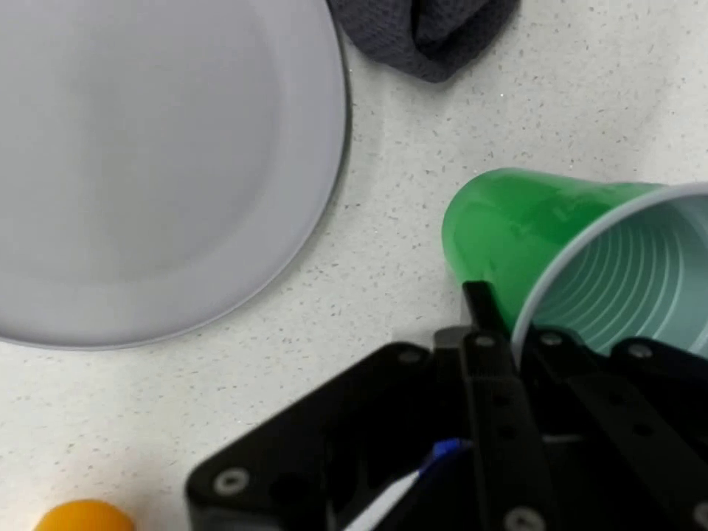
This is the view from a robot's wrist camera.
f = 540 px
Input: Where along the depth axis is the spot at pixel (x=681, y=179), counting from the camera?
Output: Around 34.5 cm.
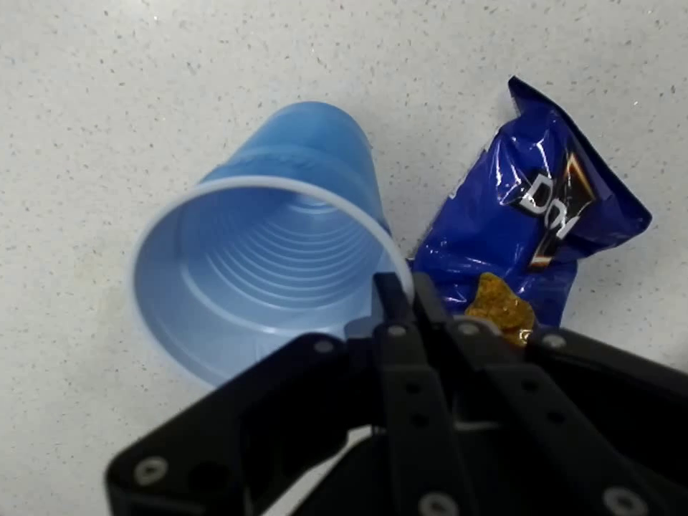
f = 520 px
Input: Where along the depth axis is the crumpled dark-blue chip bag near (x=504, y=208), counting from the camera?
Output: Around 29.7 cm.
